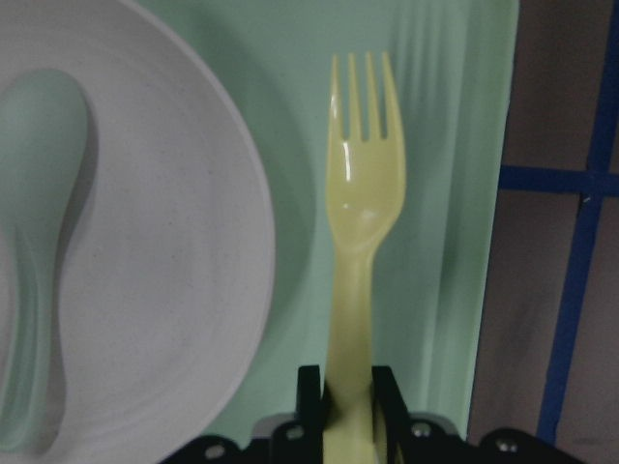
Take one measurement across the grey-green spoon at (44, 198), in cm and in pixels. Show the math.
Actual size ≈ 15.0 cm
Endpoints: (44, 70), (44, 416)
Apparent size = 416 - 70 = 346 px
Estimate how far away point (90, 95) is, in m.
0.18
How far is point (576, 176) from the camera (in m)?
0.19
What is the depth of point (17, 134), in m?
0.17
